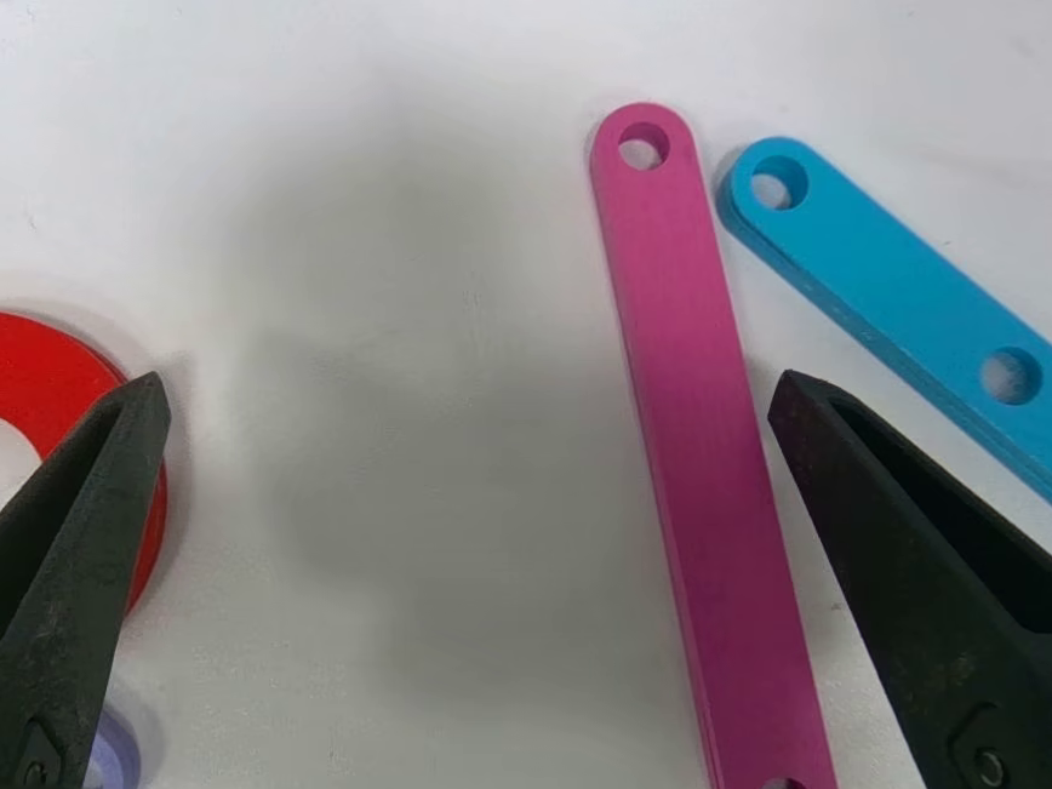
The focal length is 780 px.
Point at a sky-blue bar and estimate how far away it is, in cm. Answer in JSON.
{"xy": [958, 353], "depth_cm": 13.3}
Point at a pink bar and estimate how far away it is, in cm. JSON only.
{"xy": [704, 473], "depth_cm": 13.4}
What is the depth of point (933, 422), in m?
0.138
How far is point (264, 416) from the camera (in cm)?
14.3
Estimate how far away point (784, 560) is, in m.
0.132
